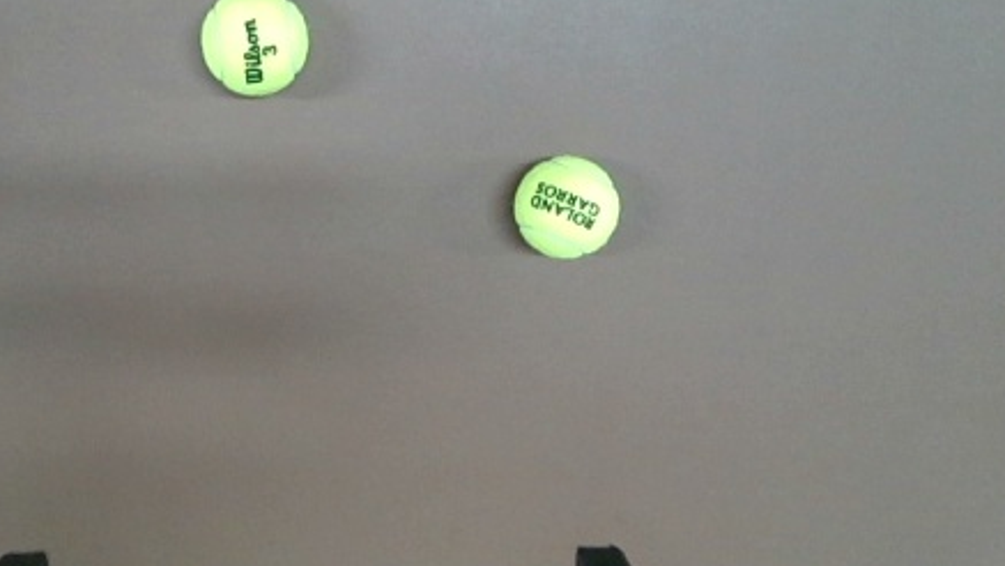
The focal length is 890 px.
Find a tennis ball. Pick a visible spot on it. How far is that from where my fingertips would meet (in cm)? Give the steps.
Where the fingertips would meet: at (314, 565), depth ≈ 16.4 cm
Tennis ball: at (254, 35), depth ≈ 54.8 cm
Ahead = object depth - fingertip depth = 54.8 - 16.4 = 38.4 cm
Right of the fingertips ≈ -6.2 cm
Down from the fingertips ≈ -18.6 cm
Total distance = √(ahead² + right² + down²) = √(38.4² + (-6.2)² + (-18.6)²) = 43.1 cm
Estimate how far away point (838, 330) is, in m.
0.643
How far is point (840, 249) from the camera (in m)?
0.630
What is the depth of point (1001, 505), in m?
0.671
